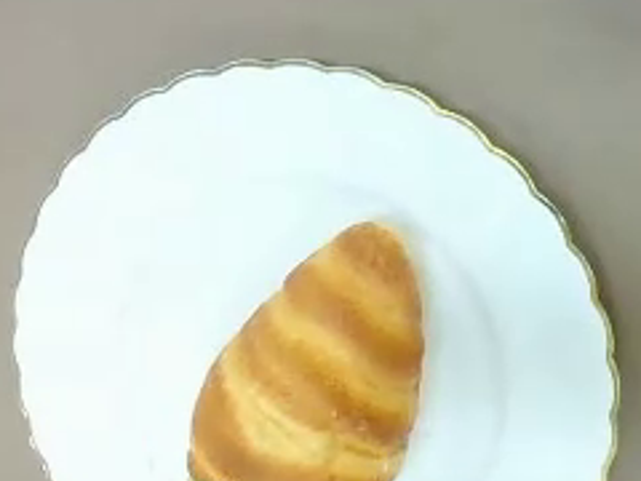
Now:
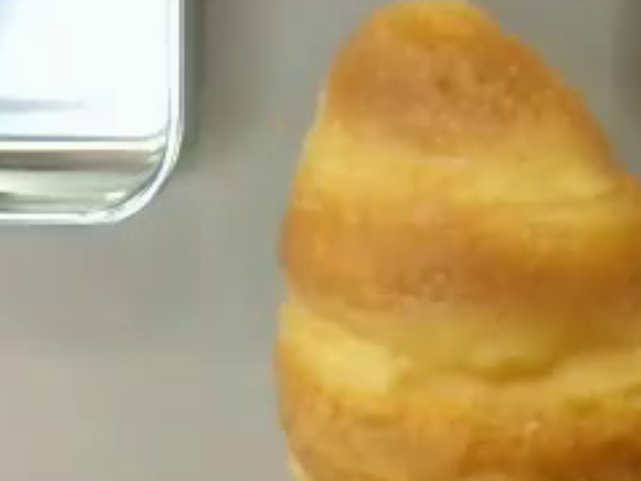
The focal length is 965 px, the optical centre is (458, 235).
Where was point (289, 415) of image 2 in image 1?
moved
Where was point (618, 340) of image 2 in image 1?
moved
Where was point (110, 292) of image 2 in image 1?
out of view
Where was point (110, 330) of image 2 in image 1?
out of view
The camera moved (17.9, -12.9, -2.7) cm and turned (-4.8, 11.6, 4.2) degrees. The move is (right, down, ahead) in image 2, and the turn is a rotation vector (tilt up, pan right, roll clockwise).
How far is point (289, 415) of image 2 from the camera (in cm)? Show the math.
Same point in image 1: it moved, so can't triangulate
Estimated depth ≈ 11.2 cm
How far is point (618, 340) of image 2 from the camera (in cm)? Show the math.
Same point in image 1: it moved, so can't triangulate
Estimated depth ≈ 10.5 cm
